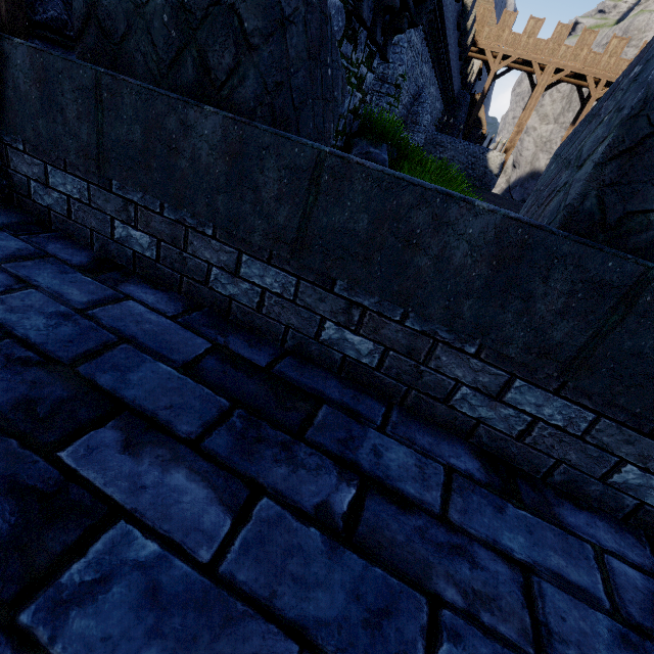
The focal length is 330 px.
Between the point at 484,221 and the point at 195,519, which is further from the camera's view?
the point at 484,221

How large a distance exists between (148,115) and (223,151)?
0.48m

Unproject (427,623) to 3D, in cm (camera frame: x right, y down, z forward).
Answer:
(29, 86, 94)

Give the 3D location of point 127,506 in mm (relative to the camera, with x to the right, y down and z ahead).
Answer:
(-598, 537, 979)

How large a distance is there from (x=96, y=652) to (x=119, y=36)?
9.09 ft

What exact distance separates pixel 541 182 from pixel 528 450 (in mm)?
1791

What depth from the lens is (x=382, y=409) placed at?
1686 millimetres

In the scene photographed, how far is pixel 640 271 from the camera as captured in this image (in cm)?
118

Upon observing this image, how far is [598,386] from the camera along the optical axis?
1368 mm

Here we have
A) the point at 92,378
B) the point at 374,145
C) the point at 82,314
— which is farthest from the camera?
the point at 374,145

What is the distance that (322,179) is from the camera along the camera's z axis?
1.49m

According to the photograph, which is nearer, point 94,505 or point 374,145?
point 94,505

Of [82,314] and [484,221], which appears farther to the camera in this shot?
[82,314]

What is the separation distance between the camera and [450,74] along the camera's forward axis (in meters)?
27.1

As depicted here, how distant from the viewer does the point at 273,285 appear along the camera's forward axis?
5.89 feet

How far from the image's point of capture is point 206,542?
3.14ft

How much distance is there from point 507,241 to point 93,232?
2.45 metres

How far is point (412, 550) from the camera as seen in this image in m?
1.12

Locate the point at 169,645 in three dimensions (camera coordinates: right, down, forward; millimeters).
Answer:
(-363, 732, 752)

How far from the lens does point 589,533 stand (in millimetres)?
1416

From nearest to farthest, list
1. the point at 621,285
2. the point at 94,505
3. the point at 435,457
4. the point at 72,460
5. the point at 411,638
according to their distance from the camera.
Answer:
1. the point at 411,638
2. the point at 94,505
3. the point at 72,460
4. the point at 621,285
5. the point at 435,457

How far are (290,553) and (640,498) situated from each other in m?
1.60

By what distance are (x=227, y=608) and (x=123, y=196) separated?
212 centimetres
